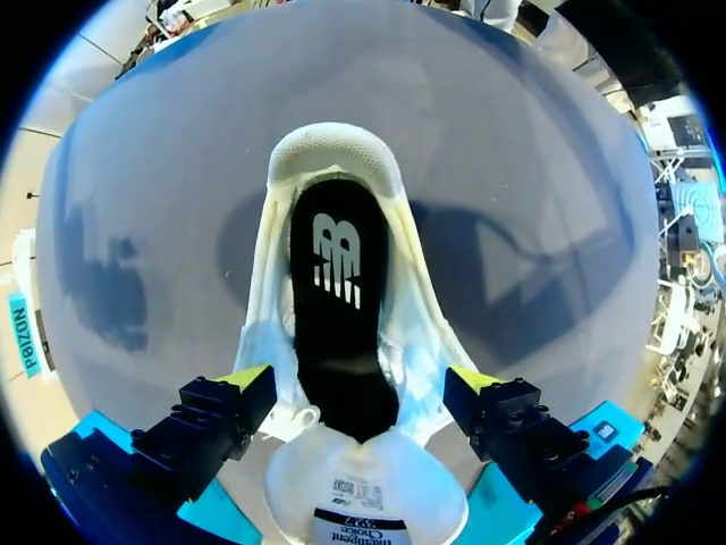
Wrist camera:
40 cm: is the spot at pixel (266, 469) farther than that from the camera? no
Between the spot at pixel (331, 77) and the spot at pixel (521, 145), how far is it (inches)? Around 7.9 in.
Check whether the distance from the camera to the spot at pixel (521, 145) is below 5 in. no
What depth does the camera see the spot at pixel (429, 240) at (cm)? It's about 18.9 cm away.
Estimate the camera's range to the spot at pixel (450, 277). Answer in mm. Maybe 194 mm.
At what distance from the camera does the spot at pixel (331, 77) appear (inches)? 6.5 in.
